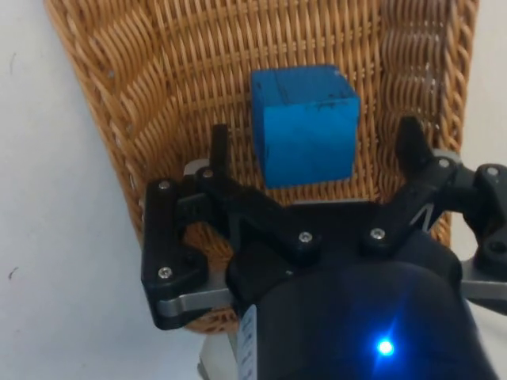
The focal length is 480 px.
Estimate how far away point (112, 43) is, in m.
0.23
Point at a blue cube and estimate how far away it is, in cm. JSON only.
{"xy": [305, 107], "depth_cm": 23.7}
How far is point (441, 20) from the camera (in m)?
0.23
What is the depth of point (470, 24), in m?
0.23
